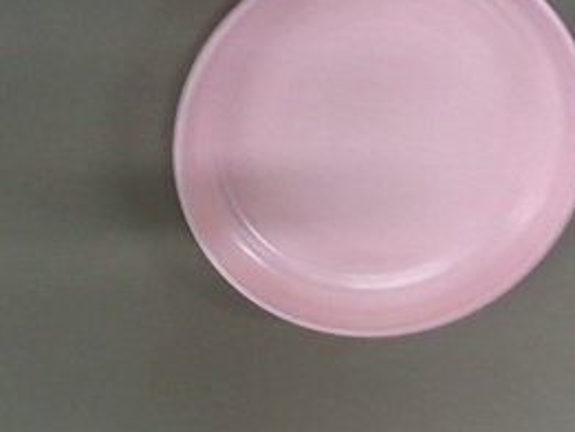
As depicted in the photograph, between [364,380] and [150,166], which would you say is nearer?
[150,166]

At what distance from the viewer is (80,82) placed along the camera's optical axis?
1.299 ft

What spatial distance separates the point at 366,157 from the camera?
0.422 meters

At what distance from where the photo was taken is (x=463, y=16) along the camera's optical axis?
15.31 inches

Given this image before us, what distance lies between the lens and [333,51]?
0.396 metres

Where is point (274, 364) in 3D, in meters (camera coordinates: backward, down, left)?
(-0.474, 0.082, 0.007)

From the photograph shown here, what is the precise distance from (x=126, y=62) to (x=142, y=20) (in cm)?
2.1

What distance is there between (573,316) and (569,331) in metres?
0.010

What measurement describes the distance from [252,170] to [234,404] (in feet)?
0.472

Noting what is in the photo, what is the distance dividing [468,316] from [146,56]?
0.735 ft

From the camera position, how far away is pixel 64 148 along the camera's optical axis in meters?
0.409

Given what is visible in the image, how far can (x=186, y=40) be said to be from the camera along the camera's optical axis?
15.46 inches

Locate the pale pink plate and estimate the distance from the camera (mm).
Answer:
(384, 135), 418 mm

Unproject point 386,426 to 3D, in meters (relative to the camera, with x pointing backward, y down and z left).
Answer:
(-0.499, 0.123, -0.058)

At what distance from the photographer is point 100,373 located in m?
0.465

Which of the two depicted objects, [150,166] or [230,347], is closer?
[150,166]

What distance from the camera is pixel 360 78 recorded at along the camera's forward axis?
0.403m
